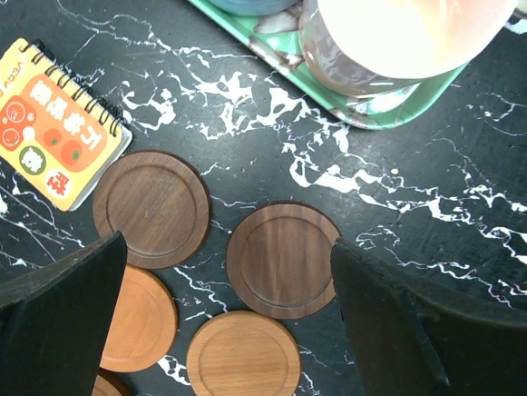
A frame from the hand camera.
A vertical line starts at the photo's centre and slides sideways. To reach a side edge without ever crossing the ringed brown coaster at pixel (151, 197), which way should it slide, right or left?
right
If the camera turned toward the ringed brown coaster at pixel (151, 197) and badly overshot, from which edge of the view would the ringed brown coaster at pixel (151, 197) leave, right or left?
right
